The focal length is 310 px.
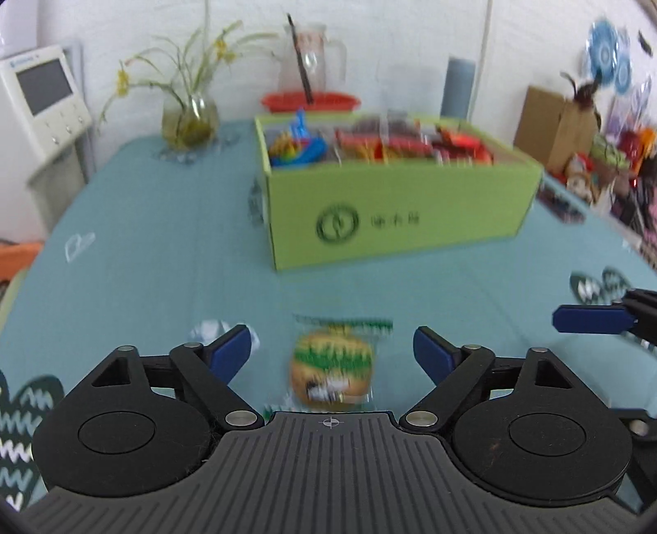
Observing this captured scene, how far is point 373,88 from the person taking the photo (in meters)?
0.636

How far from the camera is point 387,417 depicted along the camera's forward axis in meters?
0.061

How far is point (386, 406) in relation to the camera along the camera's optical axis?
0.171 m

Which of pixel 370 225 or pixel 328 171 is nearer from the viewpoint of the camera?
pixel 328 171

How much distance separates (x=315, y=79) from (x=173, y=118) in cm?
27.5

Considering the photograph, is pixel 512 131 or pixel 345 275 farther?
pixel 512 131

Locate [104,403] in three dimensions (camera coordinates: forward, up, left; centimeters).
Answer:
(5.4, -3.7, 5.8)

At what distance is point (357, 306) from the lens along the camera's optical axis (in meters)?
0.233

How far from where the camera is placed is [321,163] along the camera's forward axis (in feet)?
0.880

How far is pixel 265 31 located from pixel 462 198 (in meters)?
0.536

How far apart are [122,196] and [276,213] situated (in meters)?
0.288

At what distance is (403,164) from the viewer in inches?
8.63

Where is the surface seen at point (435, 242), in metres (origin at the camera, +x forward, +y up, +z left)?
(0.287, 0.014, -0.097)

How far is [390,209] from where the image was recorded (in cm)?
24.3

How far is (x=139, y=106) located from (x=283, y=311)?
0.594m

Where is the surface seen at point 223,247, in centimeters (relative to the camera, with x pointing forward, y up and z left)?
(27.6, 0.9, 10.5)

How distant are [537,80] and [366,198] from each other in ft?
3.040

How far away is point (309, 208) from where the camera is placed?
221 mm

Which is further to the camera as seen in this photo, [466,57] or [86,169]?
[466,57]

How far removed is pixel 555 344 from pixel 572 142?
0.839m

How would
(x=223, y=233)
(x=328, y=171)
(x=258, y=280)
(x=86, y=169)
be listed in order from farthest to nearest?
(x=86, y=169) → (x=223, y=233) → (x=258, y=280) → (x=328, y=171)

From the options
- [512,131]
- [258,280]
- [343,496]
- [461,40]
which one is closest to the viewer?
[343,496]

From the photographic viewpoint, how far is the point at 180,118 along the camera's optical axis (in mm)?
442
